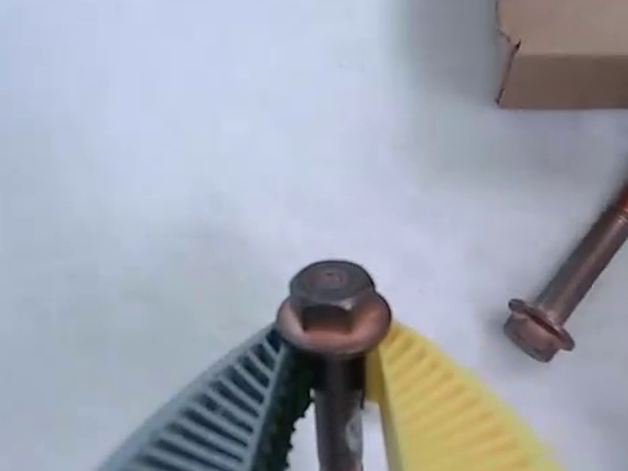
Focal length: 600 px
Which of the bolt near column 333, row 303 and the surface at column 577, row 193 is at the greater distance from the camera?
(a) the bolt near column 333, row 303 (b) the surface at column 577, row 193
b
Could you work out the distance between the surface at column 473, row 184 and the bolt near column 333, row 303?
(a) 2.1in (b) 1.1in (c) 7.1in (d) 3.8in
d
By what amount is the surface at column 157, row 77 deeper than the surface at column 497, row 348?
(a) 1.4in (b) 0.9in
a
